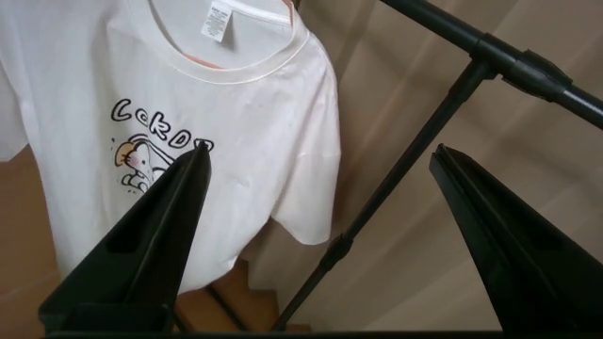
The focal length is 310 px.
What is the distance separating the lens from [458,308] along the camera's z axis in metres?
0.736

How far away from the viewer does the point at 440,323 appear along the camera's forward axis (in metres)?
0.791

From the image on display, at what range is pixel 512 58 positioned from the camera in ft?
1.192

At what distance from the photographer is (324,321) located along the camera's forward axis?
115.7cm

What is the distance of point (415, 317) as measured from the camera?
2.769 feet

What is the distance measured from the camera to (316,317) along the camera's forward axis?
118.4 centimetres

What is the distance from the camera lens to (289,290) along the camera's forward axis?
124.5 centimetres

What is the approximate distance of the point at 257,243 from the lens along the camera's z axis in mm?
1242

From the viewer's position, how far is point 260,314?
131.8cm
